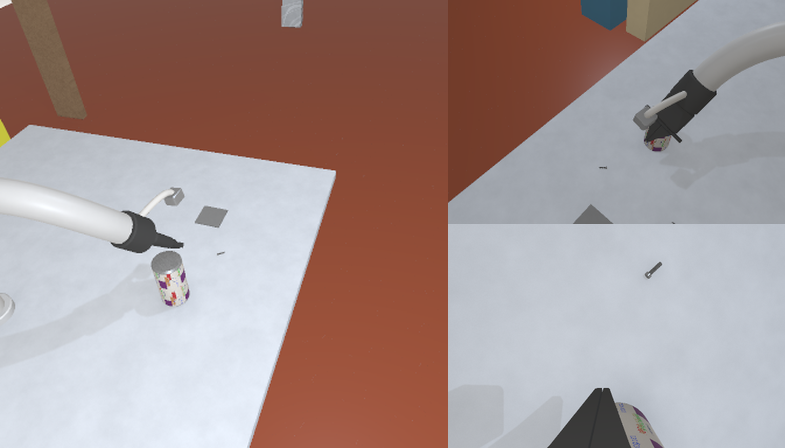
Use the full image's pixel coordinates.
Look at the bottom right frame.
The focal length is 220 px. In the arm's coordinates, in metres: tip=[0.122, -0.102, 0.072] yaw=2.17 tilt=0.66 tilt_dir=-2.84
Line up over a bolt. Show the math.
Bolt: at (652, 271)
Going straight down, the gripper lands at: (598, 364)
Offset right in the picture ≈ 0.050 m
Offset up in the picture ≈ 0.087 m
Picture right, in the arm's axes = (cos(yaw), sin(yaw)) = (cos(2.17), sin(2.17)) = (-0.564, 0.826)
Picture up, in the arm's axes = (-sin(yaw), cos(yaw)) = (-0.826, -0.564)
Move = offset right · picture right + offset up · picture up = 0.050 · (-0.564, 0.826) + 0.087 · (-0.826, -0.564) = (-0.100, -0.008) m
New position = tip + move = (0.122, -0.102) + (-0.100, -0.008) = (0.022, -0.110) m
Length of the move = √((-0.100)² + (-0.008)²) = 0.100 m
Lined up already (within 0.02 m)? 0.100 ≥ 0.02, so no
